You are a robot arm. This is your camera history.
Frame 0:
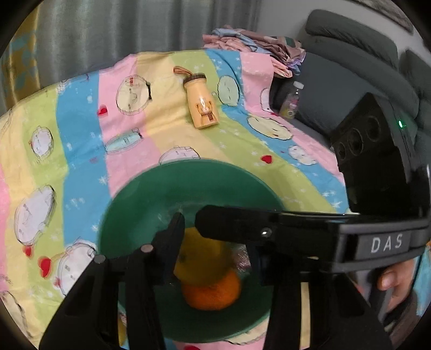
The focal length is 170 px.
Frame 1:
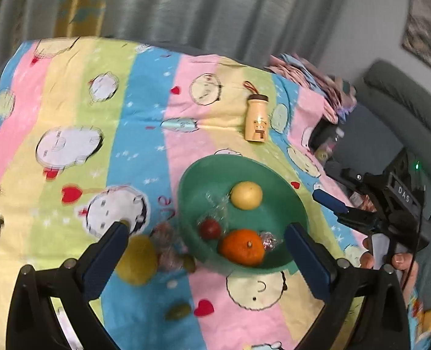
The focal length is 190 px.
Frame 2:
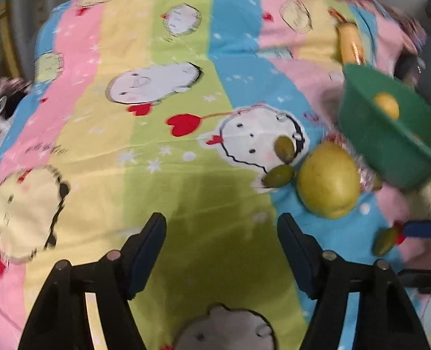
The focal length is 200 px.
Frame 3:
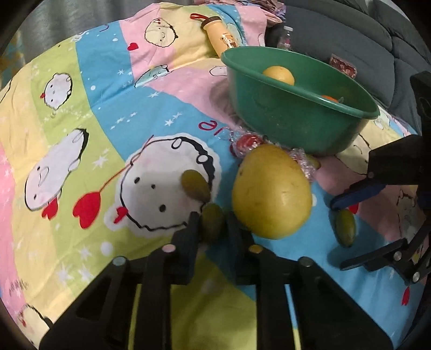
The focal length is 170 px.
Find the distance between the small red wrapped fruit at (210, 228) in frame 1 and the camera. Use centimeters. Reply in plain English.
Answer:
26.5 centimeters from the camera.
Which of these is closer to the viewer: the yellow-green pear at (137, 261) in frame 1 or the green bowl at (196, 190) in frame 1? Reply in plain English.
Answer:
It looks like the yellow-green pear is nearer.
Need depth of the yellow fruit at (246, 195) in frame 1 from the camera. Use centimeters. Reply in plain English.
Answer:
That's 31.7 centimeters.
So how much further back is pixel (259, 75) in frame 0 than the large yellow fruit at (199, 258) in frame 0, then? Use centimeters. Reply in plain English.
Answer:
35.3 centimeters.
